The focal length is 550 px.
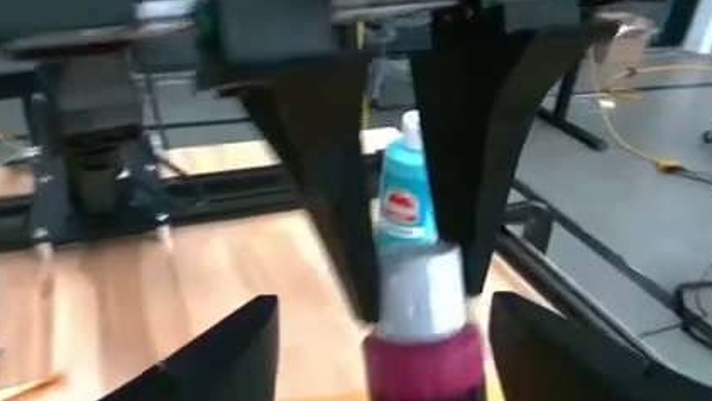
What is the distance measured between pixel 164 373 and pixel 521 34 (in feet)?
0.34

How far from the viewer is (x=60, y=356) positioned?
396mm

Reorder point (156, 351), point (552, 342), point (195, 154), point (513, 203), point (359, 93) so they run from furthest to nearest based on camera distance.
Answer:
point (195, 154) > point (513, 203) > point (156, 351) > point (359, 93) > point (552, 342)

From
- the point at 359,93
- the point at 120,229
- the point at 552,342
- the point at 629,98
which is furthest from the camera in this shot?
the point at 629,98

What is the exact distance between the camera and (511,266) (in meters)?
0.54

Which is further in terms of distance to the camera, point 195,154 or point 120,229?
point 195,154

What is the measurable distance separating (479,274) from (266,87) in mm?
81

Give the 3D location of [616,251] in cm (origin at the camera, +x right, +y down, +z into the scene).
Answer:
(99.7, 19.6, 212.7)

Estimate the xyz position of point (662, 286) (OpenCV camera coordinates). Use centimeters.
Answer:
(107.9, 30.5, 195.2)

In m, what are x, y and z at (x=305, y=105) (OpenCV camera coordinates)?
(-0.011, -0.020, 0.118)

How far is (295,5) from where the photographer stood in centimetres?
10.9

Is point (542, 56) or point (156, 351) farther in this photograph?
point (156, 351)

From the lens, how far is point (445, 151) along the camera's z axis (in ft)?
0.52

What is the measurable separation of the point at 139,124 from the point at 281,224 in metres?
0.17

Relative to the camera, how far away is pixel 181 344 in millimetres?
418

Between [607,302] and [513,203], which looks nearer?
[513,203]

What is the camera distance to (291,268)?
51.4cm

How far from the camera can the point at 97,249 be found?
0.51 meters

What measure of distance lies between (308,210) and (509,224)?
467 mm

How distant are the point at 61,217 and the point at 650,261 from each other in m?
2.11

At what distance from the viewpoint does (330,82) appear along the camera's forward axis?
11.6 centimetres

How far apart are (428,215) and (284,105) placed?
1.097 ft

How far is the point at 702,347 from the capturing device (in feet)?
5.56
